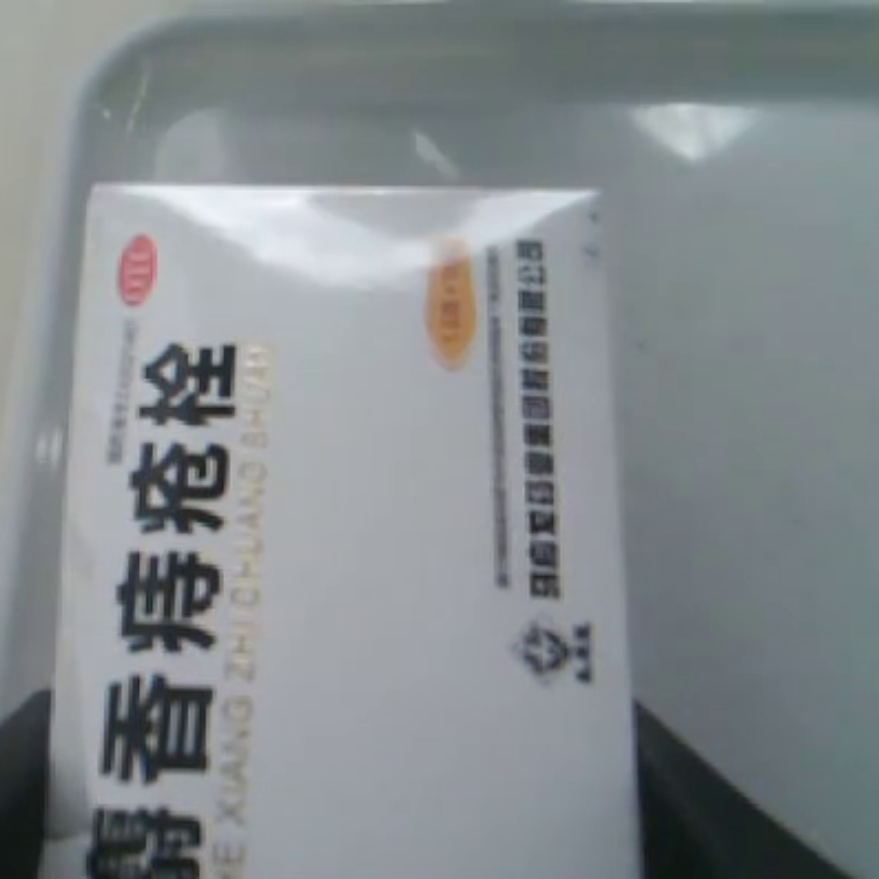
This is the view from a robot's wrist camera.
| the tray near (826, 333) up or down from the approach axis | Up. |
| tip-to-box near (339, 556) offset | 0.1 centimetres to the left, 3.1 centimetres up, 1.2 centimetres back. |
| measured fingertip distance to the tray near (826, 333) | 13.5 centimetres. |
